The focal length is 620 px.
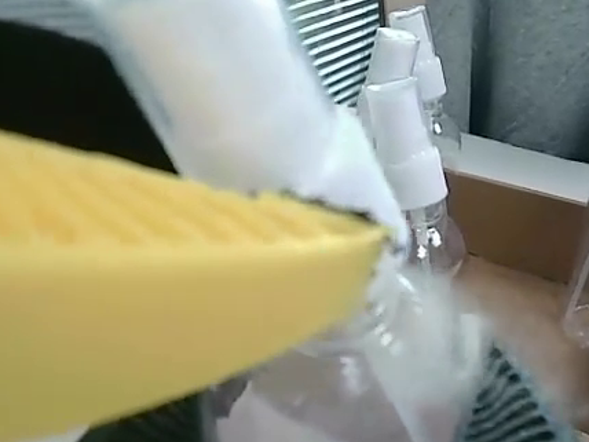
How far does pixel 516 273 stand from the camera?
37.8 centimetres

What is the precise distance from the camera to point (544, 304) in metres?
0.359

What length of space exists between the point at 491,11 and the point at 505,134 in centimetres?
10.8

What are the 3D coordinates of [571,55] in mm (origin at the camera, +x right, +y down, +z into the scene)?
(222, -133, 483)

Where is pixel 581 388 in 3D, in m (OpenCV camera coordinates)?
(0.146, 0.086, 0.304)

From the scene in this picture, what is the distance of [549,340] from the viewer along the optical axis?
0.336m

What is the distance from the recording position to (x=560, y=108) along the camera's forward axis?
0.509 meters

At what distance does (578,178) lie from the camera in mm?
489

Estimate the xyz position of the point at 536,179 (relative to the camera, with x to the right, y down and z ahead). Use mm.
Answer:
(196, -34, 489)

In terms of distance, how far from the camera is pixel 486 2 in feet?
1.659

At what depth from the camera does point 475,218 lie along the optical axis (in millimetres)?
368

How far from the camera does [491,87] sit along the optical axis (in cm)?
53.8

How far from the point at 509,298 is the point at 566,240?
4.7 centimetres

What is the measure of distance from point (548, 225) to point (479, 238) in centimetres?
4.3

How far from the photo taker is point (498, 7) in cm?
50.0
